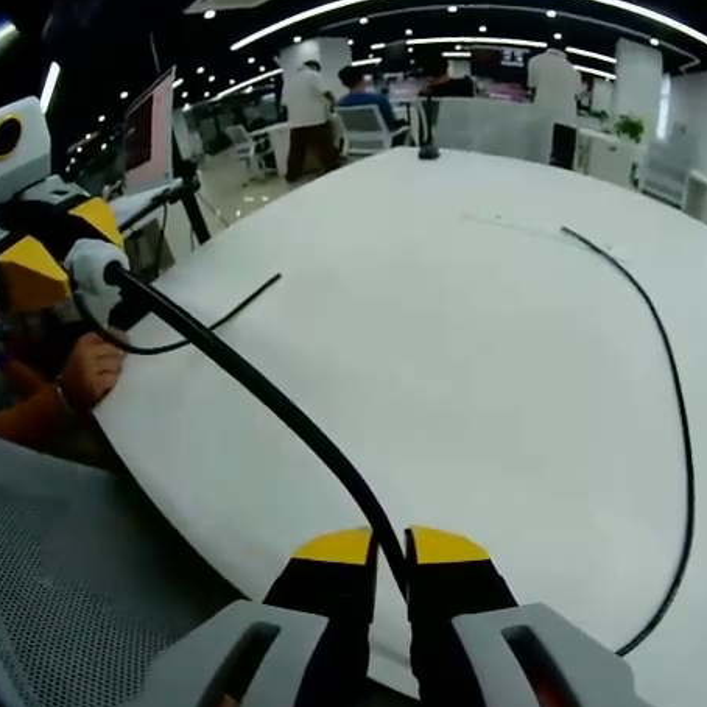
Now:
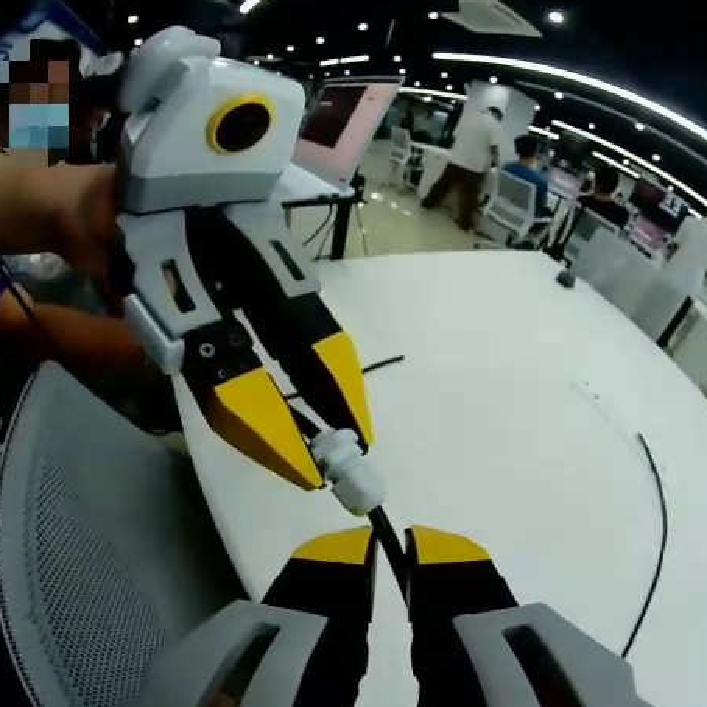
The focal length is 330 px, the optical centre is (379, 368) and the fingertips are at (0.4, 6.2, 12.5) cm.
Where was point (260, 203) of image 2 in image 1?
[42, 181]
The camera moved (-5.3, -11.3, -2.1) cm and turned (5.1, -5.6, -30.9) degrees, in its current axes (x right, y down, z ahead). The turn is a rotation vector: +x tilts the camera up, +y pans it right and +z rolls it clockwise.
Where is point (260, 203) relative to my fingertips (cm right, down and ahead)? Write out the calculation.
Same point in image 1: (42, 181)
Lens distortion: too large to triangulate
Estimated depth ≈ 13.9 cm
Right of the camera ≈ -5.8 cm
Down from the camera ≈ -8.1 cm
From the fingertips = (right, down, depth) − fingertips = (-5.8, -8.1, 13.9) − (0.4, 6.2, 12.5) = (-6.2, -14.3, 1.4) cm
Between the fingers? no
